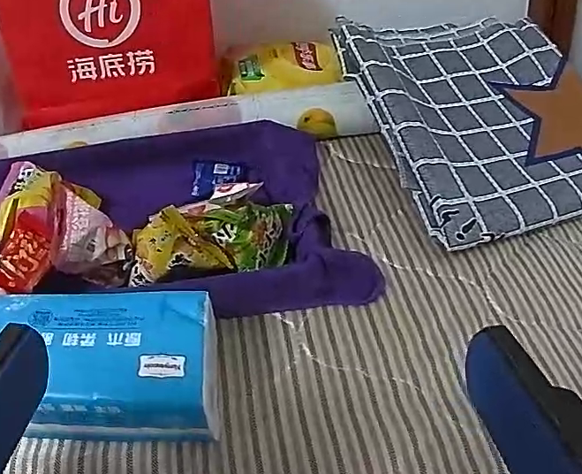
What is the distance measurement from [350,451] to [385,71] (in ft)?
1.190

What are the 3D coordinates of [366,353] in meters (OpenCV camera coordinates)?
(0.053, 0.082, 0.375)

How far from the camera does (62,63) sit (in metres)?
0.519

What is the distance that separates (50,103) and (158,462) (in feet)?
1.364

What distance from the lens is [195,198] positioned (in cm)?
48.3

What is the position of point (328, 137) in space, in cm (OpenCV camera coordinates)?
(4.0, -10.5, 57.0)

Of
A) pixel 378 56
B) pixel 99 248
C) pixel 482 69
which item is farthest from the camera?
pixel 482 69

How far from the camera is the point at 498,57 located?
58.3 centimetres

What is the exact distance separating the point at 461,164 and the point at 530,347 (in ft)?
0.612

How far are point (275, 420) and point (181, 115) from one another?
0.325m

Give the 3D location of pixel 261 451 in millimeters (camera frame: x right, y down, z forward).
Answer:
(-16, 134, 320)

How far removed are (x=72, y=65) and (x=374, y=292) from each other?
1.259 feet

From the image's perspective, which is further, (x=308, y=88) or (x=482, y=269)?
(x=308, y=88)

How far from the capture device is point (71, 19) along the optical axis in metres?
0.487

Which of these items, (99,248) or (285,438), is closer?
(285,438)

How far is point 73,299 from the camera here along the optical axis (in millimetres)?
333

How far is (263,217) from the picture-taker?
1.316 ft

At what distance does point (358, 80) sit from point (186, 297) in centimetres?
34.3

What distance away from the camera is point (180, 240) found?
382mm

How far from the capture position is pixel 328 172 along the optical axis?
1.759ft

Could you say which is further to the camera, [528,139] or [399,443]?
[528,139]

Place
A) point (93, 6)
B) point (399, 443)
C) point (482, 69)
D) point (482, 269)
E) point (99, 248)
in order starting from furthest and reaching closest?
point (482, 69)
point (93, 6)
point (482, 269)
point (99, 248)
point (399, 443)

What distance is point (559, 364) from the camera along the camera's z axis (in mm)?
353
